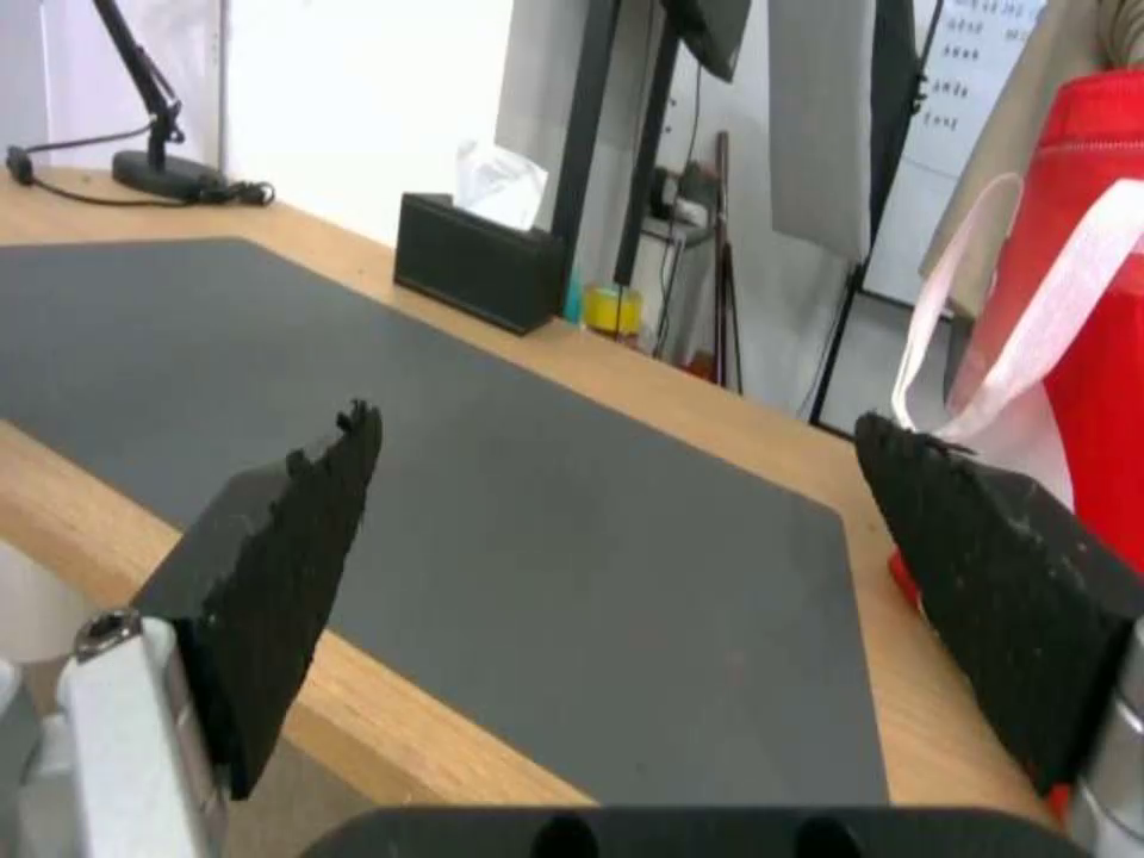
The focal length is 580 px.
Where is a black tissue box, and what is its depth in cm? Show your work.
Location: (498, 272)
Opposite edges: (398, 233), (561, 293)
Size in the image = √((561 − 398)² + (293 − 233)²) = 174 px
Real size ≈ 24.1 cm
Depth = focal length × real size / size in the image = 580 × 24.1 / 174 = 80.3 cm
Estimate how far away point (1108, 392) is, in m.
0.272
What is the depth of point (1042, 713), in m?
0.080
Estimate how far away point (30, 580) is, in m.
1.219
